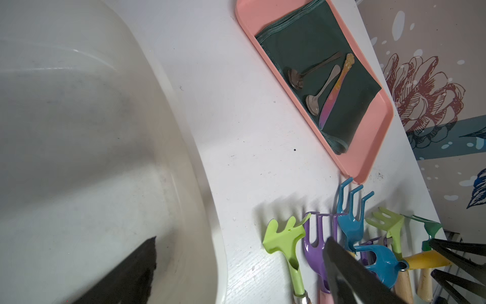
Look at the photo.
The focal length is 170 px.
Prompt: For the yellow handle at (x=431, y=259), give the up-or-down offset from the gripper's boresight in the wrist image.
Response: In end-effector coordinates, the vertical delta from the gripper's pointing axis to the yellow handle at (x=431, y=259) is 8.0 inches down.

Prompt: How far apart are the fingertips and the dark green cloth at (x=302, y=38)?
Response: The distance from the fingertips to the dark green cloth is 14.4 inches.

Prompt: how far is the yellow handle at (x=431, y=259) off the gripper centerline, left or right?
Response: The side-to-side move that centers the gripper on the yellow handle at (x=431, y=259) is 13.0 inches right.

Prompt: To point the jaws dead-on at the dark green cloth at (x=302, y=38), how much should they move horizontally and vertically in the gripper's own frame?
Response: To center the dark green cloth at (x=302, y=38) on the tool axis, the gripper moves 4.8 inches right and 4.6 inches up.

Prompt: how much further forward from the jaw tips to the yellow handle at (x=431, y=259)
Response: Only counting the approach direction, the yellow handle at (x=431, y=259) is forward of the fingertip plane by 4.7 inches.

